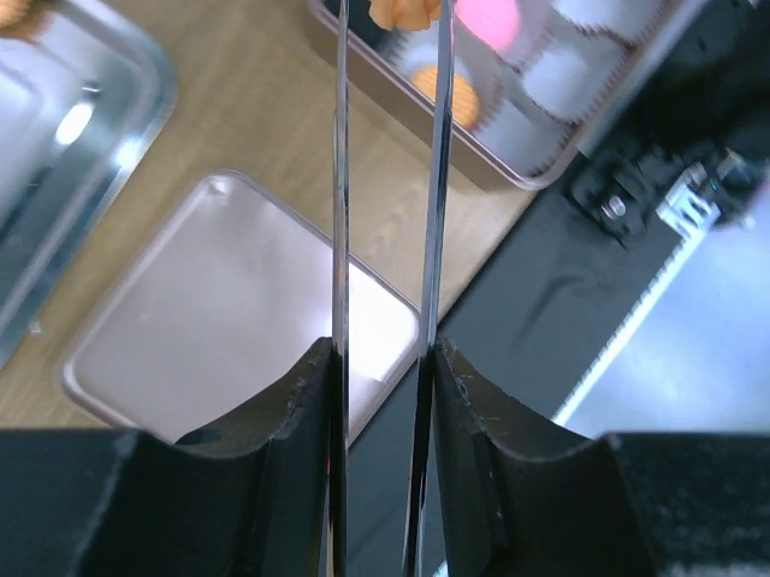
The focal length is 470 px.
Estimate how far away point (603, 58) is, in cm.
32.5
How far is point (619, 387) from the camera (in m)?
0.380
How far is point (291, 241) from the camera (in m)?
0.323
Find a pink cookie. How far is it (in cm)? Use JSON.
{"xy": [493, 21], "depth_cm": 31.6}
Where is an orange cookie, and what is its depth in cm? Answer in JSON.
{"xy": [466, 105], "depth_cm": 31.4}
